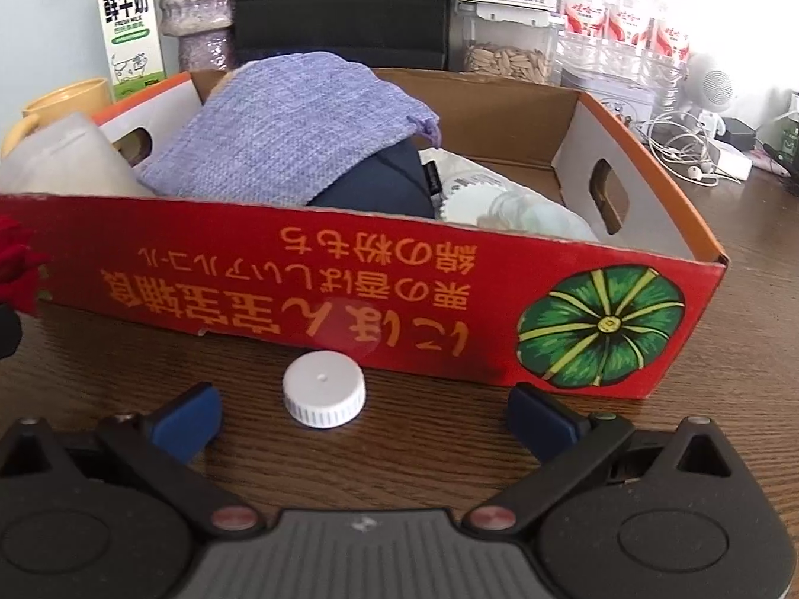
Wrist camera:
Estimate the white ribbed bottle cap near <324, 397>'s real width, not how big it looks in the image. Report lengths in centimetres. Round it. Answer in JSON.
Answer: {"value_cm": 3}
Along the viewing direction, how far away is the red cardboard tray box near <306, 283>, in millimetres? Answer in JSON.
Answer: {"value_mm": 145}
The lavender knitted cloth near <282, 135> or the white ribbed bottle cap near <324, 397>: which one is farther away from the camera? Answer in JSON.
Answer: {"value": "lavender knitted cloth"}
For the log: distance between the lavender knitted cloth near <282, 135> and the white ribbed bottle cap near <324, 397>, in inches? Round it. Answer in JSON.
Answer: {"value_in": 4}
